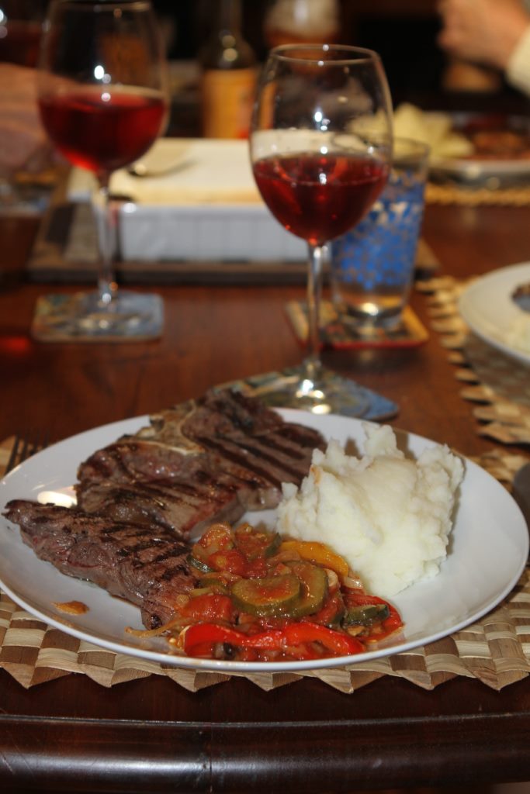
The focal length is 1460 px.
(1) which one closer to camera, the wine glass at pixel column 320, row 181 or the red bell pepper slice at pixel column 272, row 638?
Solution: Closer: the red bell pepper slice
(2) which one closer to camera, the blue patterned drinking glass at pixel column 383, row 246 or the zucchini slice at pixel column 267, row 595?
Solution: Closer: the zucchini slice
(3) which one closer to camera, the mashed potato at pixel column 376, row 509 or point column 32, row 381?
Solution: Closer: the mashed potato at pixel column 376, row 509
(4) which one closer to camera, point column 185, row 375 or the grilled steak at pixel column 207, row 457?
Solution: Closer: the grilled steak at pixel column 207, row 457
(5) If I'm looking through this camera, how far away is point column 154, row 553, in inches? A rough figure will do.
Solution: Point column 154, row 553 sits about 26 inches away.
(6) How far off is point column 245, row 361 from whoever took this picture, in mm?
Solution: It's 942 millimeters away.
